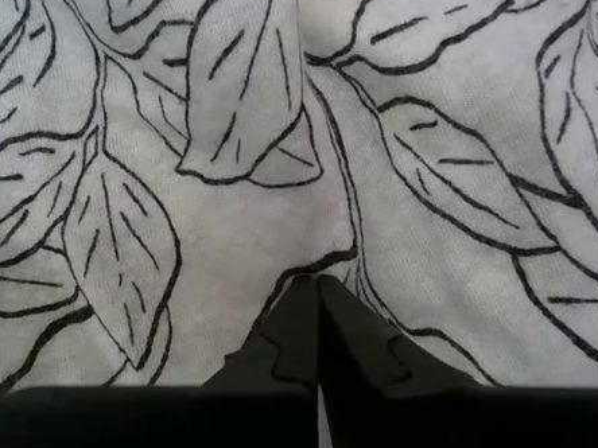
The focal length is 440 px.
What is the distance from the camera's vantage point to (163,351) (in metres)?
0.103

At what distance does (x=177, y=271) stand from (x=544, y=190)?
95mm

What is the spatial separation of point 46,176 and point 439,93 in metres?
0.100

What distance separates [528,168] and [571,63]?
0.097ft

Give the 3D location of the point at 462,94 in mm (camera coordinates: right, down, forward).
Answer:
(41, -32, 111)

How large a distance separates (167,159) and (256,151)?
22 mm

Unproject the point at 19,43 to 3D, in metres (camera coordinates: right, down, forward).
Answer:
(-0.069, -0.045, 0.102)

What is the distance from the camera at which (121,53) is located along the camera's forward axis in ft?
0.345

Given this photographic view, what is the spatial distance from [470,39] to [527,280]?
0.206 ft

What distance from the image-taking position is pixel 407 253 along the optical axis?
111 millimetres

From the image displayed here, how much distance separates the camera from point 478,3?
4.33 inches

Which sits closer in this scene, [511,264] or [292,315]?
[292,315]

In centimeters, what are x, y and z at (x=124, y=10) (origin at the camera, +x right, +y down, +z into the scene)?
(-4.2, -5.2, 10.3)

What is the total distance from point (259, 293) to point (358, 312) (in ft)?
0.106

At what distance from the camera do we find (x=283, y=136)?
109mm

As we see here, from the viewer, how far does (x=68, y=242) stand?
10.3 cm

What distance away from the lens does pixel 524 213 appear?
114mm

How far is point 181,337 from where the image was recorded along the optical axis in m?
0.103

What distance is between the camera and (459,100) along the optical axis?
11.1cm

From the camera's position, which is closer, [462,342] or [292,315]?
[292,315]
